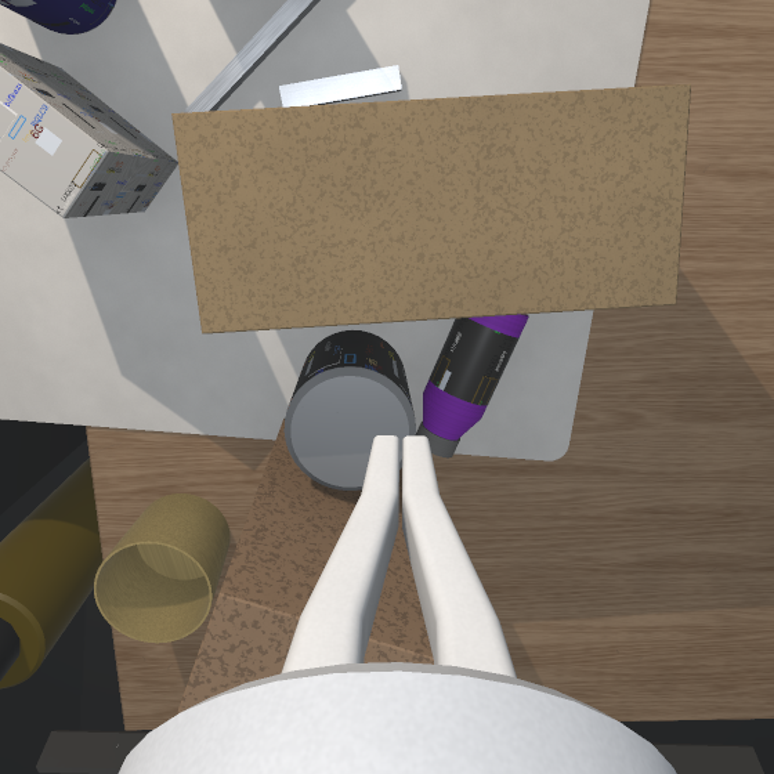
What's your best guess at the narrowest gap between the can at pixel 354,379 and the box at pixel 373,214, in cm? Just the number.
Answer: 3.2
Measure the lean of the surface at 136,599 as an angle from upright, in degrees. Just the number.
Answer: 2
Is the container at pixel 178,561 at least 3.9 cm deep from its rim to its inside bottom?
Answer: yes
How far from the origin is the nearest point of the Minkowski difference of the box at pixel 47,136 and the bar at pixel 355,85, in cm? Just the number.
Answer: 7.6
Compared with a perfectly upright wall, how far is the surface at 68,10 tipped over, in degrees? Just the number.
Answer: 0
